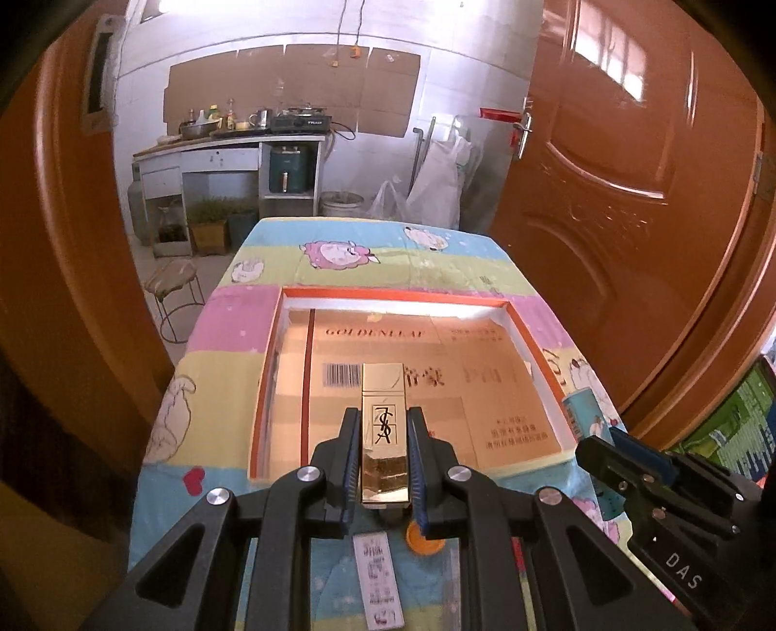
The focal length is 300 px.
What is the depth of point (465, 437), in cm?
26.0
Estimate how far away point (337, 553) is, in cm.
17.3
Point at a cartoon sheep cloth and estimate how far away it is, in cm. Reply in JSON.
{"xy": [327, 255], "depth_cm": 47.5}
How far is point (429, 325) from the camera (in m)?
0.368
